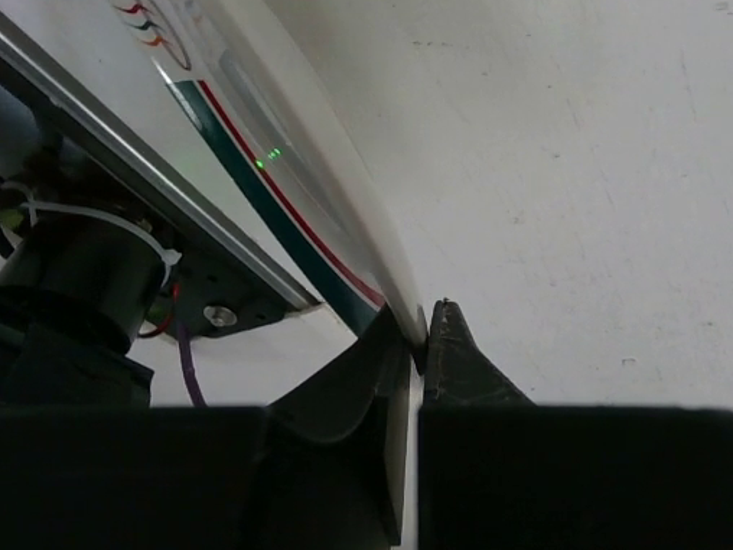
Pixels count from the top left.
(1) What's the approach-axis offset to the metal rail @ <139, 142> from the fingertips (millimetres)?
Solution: About 110 mm.
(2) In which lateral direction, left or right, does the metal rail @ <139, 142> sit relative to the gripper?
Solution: From what I can see, left.
